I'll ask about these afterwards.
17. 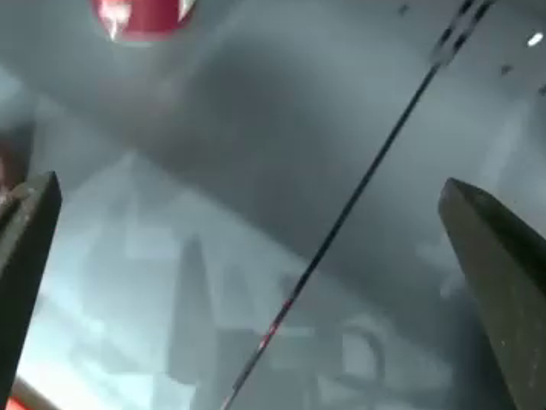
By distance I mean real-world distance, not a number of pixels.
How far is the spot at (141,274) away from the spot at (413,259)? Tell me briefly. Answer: About 145mm apart.
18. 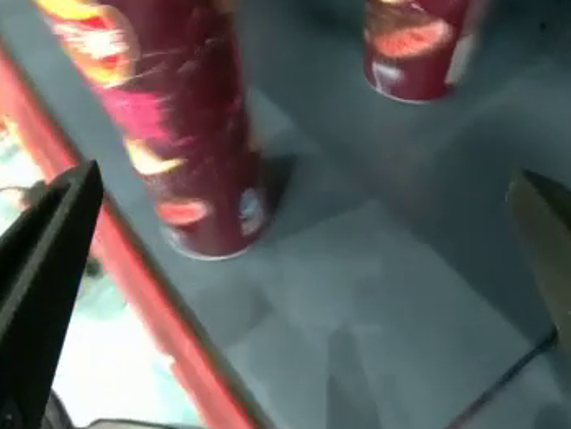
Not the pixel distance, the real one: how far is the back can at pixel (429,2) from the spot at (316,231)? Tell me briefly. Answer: About 138mm, straight-line.
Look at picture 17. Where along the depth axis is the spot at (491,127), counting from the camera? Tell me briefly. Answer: 325mm or so.
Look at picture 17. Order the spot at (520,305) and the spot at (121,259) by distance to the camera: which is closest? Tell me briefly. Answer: Going with the spot at (520,305).
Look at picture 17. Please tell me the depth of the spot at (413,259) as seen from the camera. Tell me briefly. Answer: Around 279mm.
